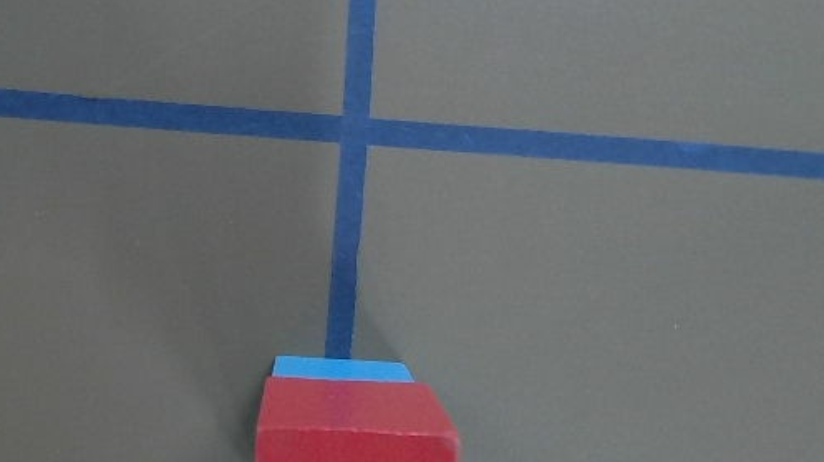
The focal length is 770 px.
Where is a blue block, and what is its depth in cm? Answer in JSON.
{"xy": [287, 366], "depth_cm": 27.5}
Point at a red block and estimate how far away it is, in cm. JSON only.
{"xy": [339, 442], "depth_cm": 20.2}
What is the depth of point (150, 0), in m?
0.28
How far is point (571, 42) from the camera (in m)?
0.29
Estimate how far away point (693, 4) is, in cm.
28.8
